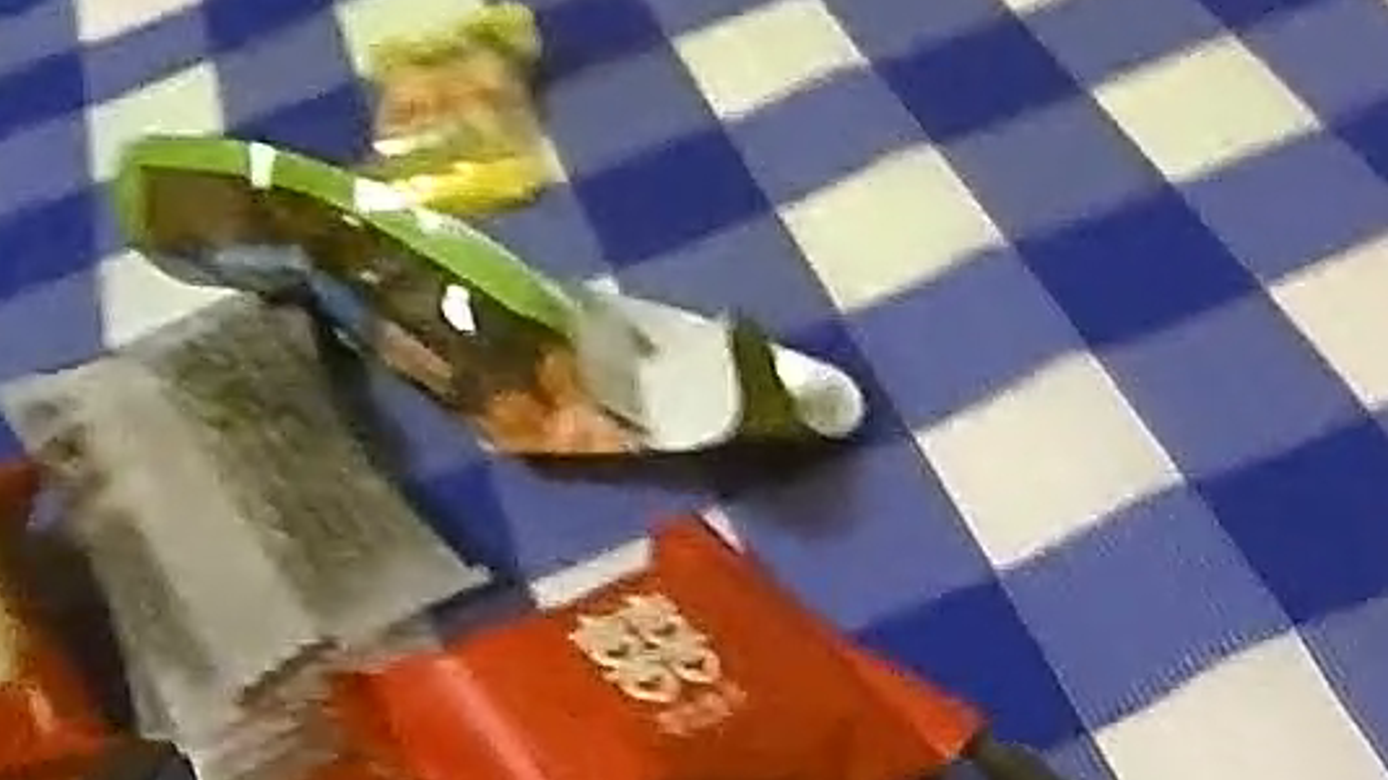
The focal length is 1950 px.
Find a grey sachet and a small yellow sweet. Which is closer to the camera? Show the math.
Grey sachet: pixel (243, 523), depth ≈ 25.0 cm
Small yellow sweet: pixel (463, 107), depth ≈ 33.1 cm
Compare the depths: 25.0 < 33.1
Answer: grey sachet
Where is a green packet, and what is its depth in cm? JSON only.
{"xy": [424, 315], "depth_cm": 26.8}
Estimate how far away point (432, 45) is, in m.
0.353
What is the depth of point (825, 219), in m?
0.300
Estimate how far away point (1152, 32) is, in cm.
31.4
